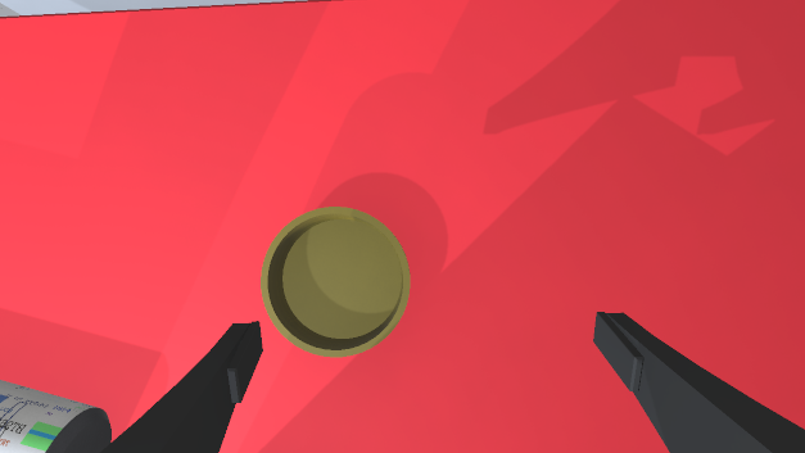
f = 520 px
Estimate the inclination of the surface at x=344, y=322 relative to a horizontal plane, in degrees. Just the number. 0
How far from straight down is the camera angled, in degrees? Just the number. 3
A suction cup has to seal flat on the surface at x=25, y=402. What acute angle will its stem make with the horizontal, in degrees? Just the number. 13
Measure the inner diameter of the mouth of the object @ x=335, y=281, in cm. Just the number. 6.2
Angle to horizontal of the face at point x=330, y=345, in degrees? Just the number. 85
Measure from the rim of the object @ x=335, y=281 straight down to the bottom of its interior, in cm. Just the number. 2.2
